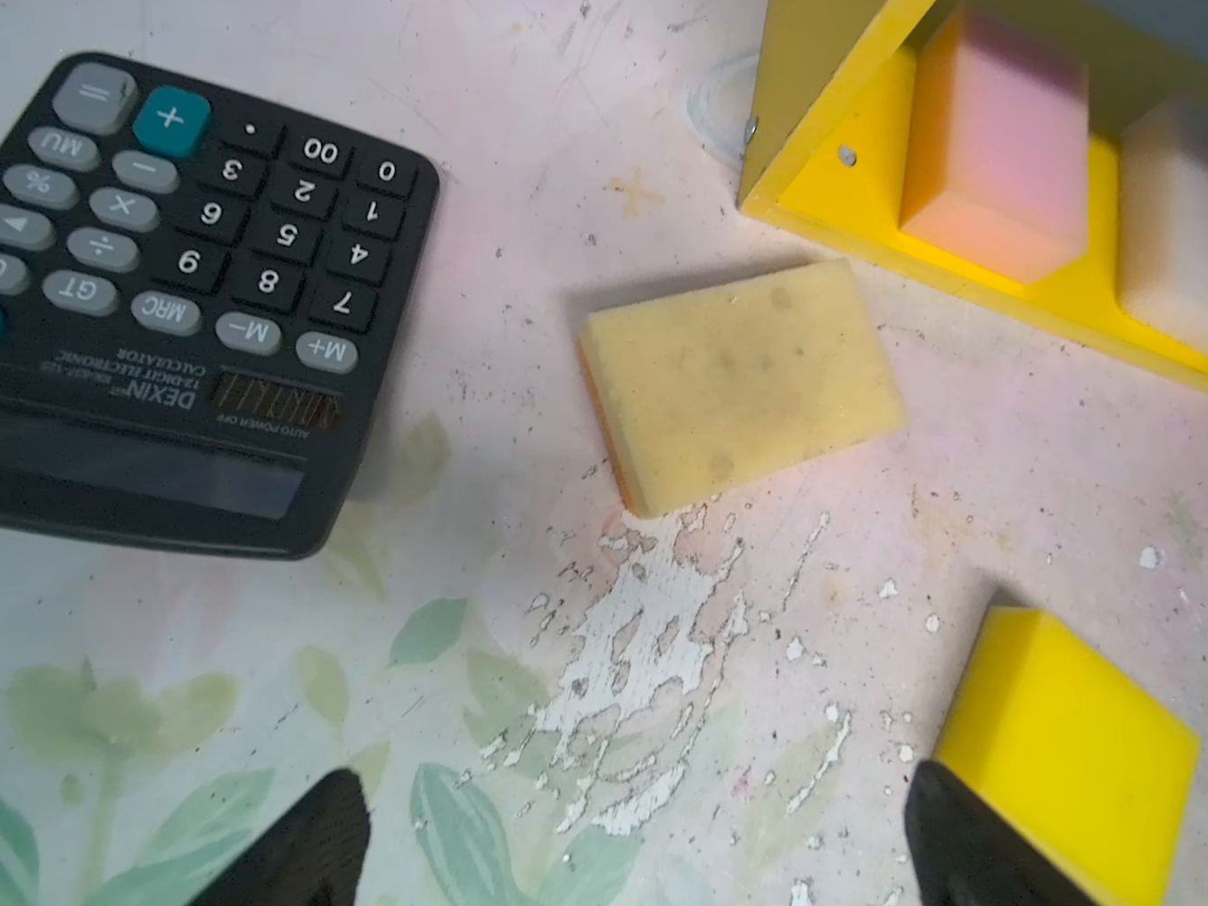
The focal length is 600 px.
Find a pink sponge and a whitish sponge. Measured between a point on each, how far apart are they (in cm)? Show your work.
Pink sponge: pixel (994, 181), depth: about 24.8 cm
Whitish sponge: pixel (1202, 281), depth: about 27.5 cm
Offset across the image: about 11.5 cm
Depth offset = 27.5 - 24.8 = 2.7 cm
Distance = sqrt(offset across the image^2 + depth offset^2) = sqrt(11.5^2 + 2.7^2) = 11.8 cm
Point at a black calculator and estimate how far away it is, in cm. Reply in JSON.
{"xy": [114, 374], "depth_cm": 16.3}
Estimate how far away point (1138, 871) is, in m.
0.22
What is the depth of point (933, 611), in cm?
24.8
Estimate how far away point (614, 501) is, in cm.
22.2
